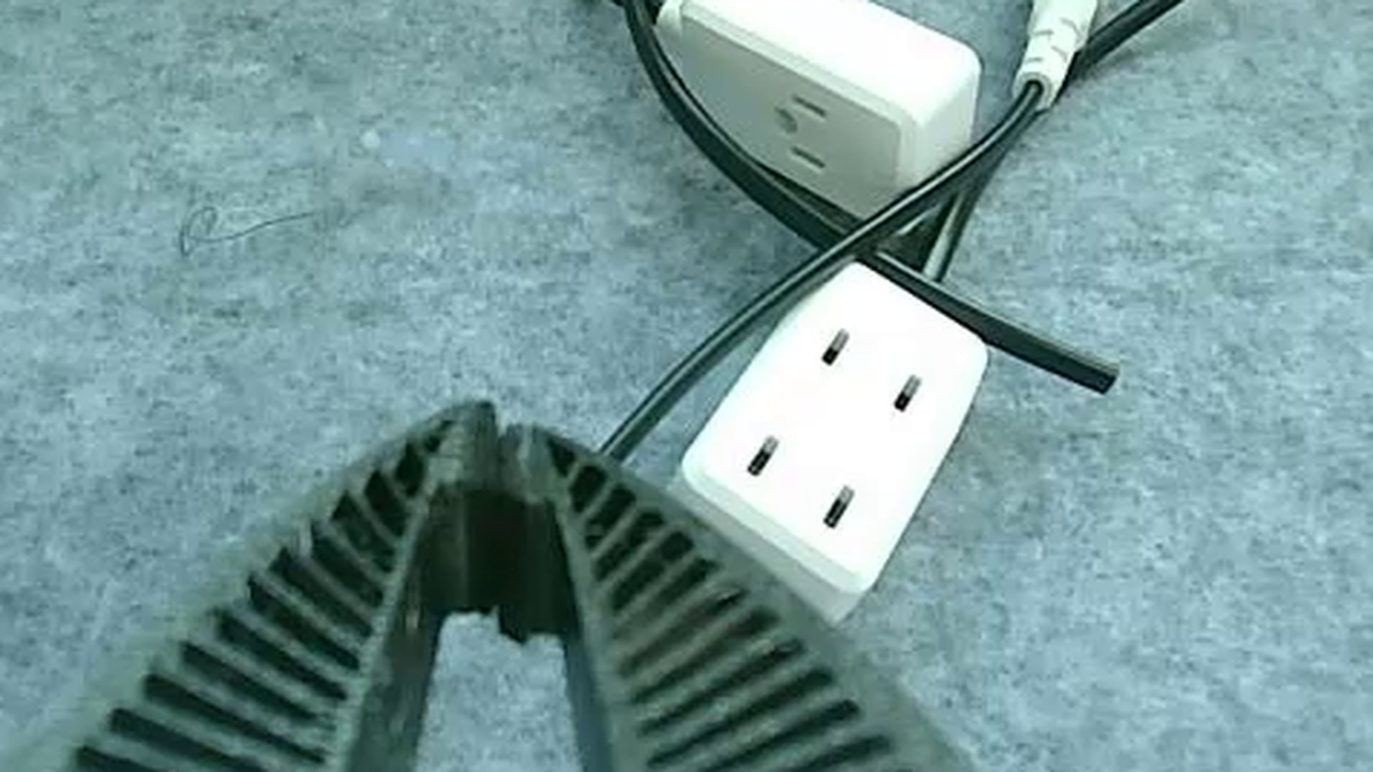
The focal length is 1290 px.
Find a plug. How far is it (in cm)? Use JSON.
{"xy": [813, 465], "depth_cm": 17.2}
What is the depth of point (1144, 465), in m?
0.198
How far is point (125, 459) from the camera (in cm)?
19.0
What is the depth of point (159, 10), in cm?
24.2
